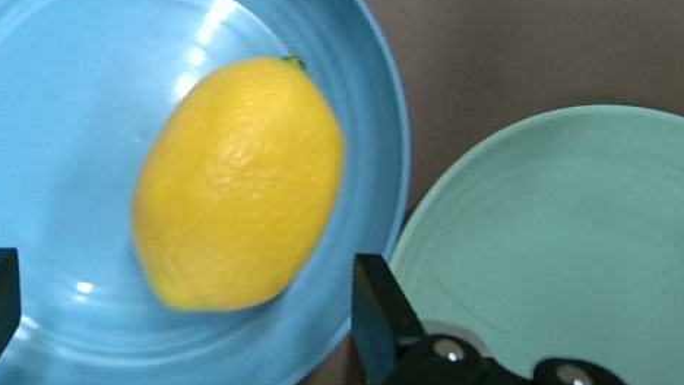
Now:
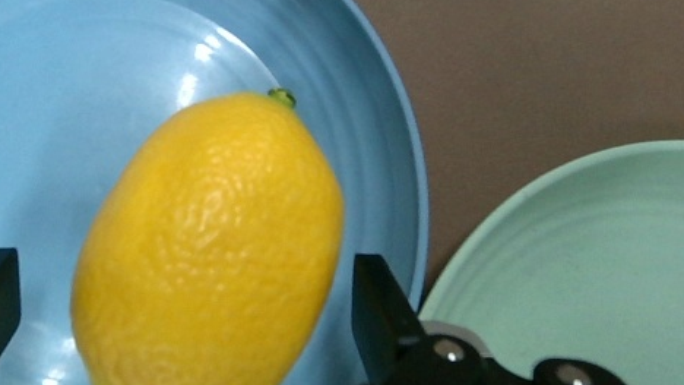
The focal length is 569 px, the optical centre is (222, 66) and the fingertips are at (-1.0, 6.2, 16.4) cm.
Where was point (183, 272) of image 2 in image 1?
[227, 184]
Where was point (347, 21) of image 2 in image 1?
[347, 3]
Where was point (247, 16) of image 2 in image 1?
out of view
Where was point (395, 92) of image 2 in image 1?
[385, 62]
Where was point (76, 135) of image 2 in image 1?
[120, 93]
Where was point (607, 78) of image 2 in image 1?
[559, 55]
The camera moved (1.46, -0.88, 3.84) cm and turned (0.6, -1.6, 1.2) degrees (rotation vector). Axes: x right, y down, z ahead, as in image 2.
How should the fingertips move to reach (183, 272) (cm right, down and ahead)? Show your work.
In image 1: (227, 184)
Lens distortion: small
Corrected for the turn = (227, 184) rotated by (-0.6, 1.6, -1.2) degrees = (245, 190)
Parallax in y = 190 - 272 = -82 px
Pixels from centre = 190 - 66 = 124 px
Depth = (focal length · move down - pixels from centre · move ahead) / parallax = (569 · (-0.88) - 124 · 3.84) / (-82) = (-500.72 - 476.16) / (-82) = -976.88 / (-82) = 11.9 cm
Right of the camera = (x - centre x) · depth / focal length = (183 - 222) · 11.9 / 569 = -0.8 cm
Down from the camera = (y - centre y) · depth / focal length = (272 - 66) · 11.9 / 569 = 4.3 cm
Offset = (right, down, depth) - fingertips = (-0.8, 4.3, 11.9) - (-1.0, 6.2, 16.4) = (0.2, -1.9, -4.5) cm
Would the fingertips close on that exact spot? no
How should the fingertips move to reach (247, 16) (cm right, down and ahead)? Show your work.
In image 1: out of view, so can't triangulate
Depth by eye ≈ 19.6 cm
Right of the camera = (x - centre x) · depth / focal length = (247 - 222) · 19.6 / 569 = 0.9 cm
Down from the camera = (y - centre y) · depth / focal length = (16 - 66) · 19.6 / 569 = -1.7 cm
Offset = (right, down, depth) - fingertips = (0.9, -1.7, 19.6) - (-1.0, 6.2, 16.4) = (1.9, -7.9, 3.2) cm
Would the fingertips close on that exact spot? no
